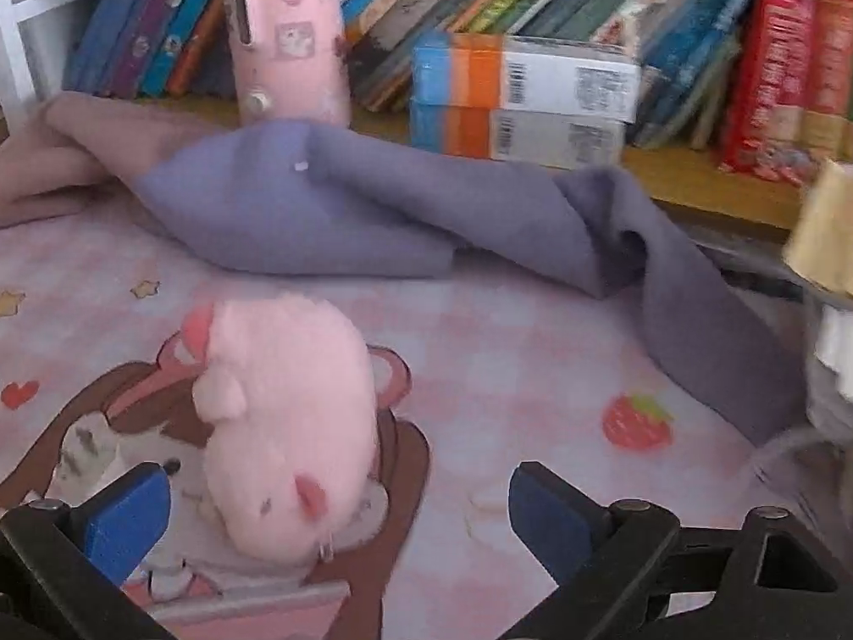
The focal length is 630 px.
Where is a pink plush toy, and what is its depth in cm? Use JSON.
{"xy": [284, 390], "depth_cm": 23.1}
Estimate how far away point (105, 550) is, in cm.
9.8
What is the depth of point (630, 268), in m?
0.336
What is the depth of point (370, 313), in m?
0.357
